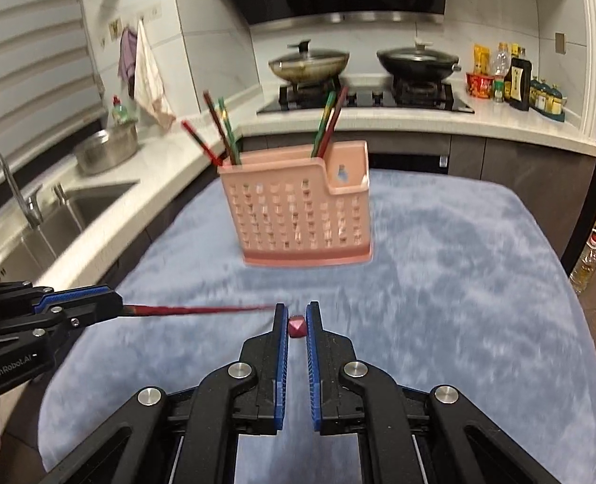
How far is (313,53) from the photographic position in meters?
0.960

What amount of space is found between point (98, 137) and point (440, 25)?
5.014ft

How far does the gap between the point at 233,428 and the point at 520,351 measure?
315 mm

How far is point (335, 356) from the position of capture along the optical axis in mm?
87

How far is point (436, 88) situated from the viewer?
91.7cm

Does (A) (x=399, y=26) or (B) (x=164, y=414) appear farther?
(A) (x=399, y=26)

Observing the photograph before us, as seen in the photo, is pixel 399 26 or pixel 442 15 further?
pixel 399 26

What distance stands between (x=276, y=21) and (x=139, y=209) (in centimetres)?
111.4

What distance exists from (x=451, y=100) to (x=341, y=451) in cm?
109.3

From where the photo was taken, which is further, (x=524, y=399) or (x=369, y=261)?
(x=369, y=261)

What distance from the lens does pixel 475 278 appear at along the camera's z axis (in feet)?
1.057

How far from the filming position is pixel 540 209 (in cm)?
80.3

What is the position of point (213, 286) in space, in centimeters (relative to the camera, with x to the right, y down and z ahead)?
(-11.8, 6.2, 39.7)

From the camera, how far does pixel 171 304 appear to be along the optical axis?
1.242 feet

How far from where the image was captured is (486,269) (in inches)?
12.91

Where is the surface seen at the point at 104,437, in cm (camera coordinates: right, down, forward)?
(-4.6, 4.7, 4.7)

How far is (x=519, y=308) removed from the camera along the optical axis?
0.271 meters

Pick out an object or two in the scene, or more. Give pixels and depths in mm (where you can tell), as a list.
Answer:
- red chopstick (201,310)
- steel sink (75,206): 732 mm
- pink slotted utensil holder (301,216): 365 mm
- blue cloth (461,301): 302 mm
